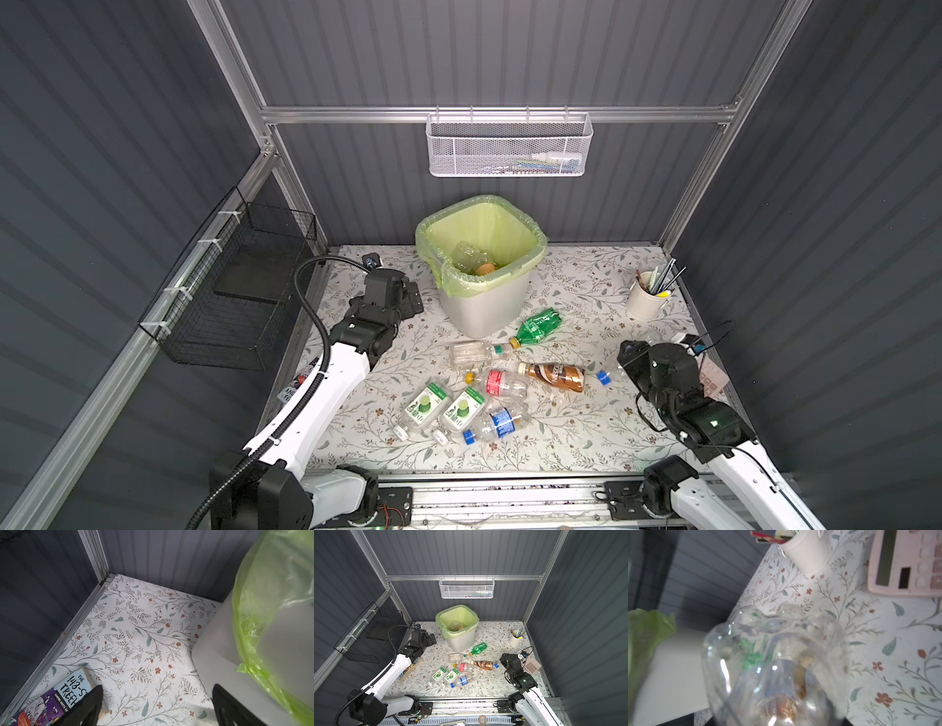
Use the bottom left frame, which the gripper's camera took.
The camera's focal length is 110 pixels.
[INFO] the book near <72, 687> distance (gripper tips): 27.5 centimeters
